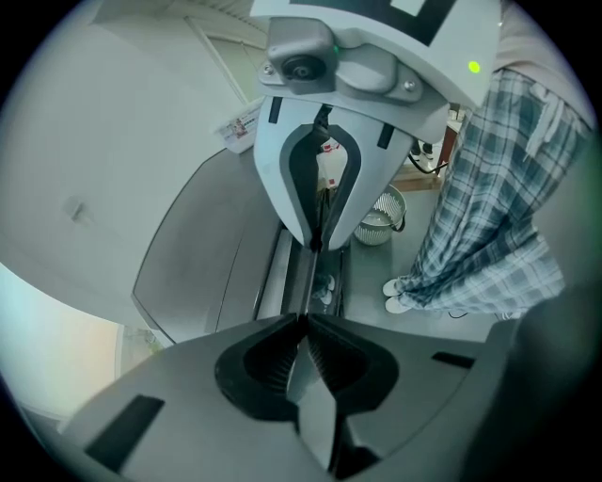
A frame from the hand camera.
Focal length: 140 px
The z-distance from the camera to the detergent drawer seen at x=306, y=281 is 130 mm.
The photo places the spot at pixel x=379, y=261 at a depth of 846 mm.
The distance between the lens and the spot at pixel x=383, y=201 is 800 mm.
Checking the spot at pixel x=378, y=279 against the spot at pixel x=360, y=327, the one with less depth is the spot at pixel x=360, y=327.
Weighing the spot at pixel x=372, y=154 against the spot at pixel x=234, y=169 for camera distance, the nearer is the spot at pixel x=372, y=154.
